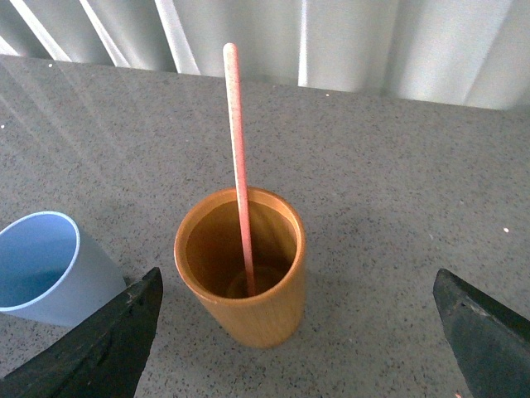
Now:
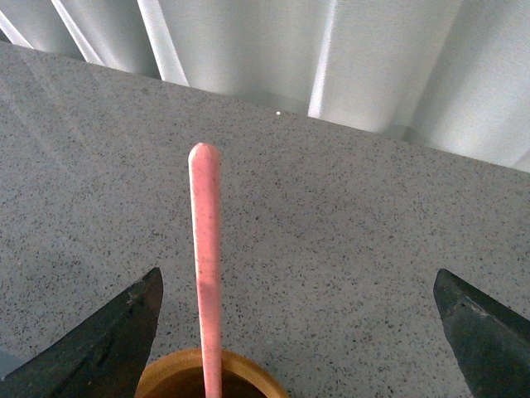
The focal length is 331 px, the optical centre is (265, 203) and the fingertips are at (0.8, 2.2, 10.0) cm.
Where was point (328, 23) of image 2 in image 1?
[303, 5]
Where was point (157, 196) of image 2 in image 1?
[186, 154]
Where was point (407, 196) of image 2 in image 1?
[380, 133]
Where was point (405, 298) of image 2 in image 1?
[381, 202]
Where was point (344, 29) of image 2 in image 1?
[317, 9]
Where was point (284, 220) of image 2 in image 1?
[285, 159]
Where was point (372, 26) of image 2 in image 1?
[338, 4]
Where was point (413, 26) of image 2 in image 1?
[369, 1]
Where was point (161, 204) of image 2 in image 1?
[190, 159]
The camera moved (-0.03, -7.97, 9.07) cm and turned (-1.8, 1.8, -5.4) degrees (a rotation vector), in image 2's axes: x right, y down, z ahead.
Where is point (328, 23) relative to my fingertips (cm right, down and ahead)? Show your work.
Same point in image 1: (303, 5)
Lens distortion: small
Corrected for the turn = (303, 5) rotated by (1.8, -1.8, 5.4) degrees = (312, -4)
Parallax in y = -4 - 23 = -27 px
Pixels from centre = -4 - 203 = -207 px
Depth = (focal length * move down - pixels from centre * move ahead) / parallax = (331 * (-7.97) - (-207) * 9.07) / (-27) = (-2638.07 - (-1877.49)) / (-27) = -760.58 / (-27) = 28.2 cm
Right of the camera = (x - centre x) * depth / focal length = (328 - 265) * 28.2 / 331 = 5.4 cm
Down from the camera = (y - centre y) * depth / focal length = (23 - 203) * 28.2 / 331 = -15.3 cm
Offset = (right, down, depth) - fingertips = (5.4, -15.3, 28.2) - (0.8, 2.2, 10.0) = (4.6, -17.5, 18.2) cm
Would the fingertips close on that exact spot? no
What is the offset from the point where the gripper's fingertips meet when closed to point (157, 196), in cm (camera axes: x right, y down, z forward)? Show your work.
Same point in image 1: (186, 154)
Lens distortion: small
Corrected for the turn = (186, 154) rotated by (1.8, -1.8, 5.4) degrees = (180, 135)
Parallax in y = 135 - 196 = -61 px
Pixels from centre = 135 - 203 = -68 px
Depth = (focal length * move down - pixels from centre * move ahead) / parallax = (331 * (-7.97) - (-68) * 9.07) / (-61) = (-2638.07 - (-616.76)) / (-61) = -2021.31 / (-61) = 33.1 cm
Right of the camera = (x - centre x) * depth / focal length = (157 - 265) * 33.1 / 331 = -10.8 cm
Down from the camera = (y - centre y) * depth / focal length = (196 - 203) * 33.1 / 331 = -0.7 cm
Offset = (right, down, depth) - fingertips = (-10.8, -0.7, 33.1) - (0.8, 2.2, 10.0) = (-11.6, -2.9, 23.1) cm
Would the fingertips close on that exact spot? no
